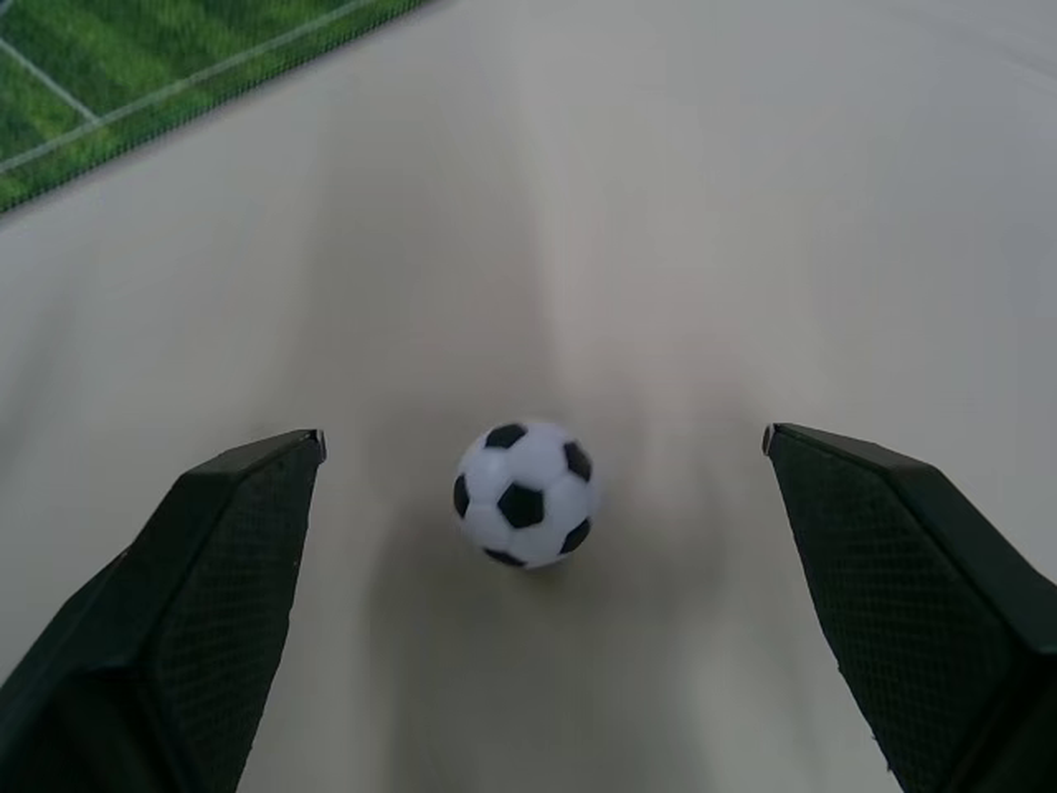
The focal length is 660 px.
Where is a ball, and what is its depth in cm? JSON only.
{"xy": [526, 488], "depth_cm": 9.6}
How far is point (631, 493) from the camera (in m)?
0.117
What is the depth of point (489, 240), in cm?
15.8
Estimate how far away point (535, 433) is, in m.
0.101
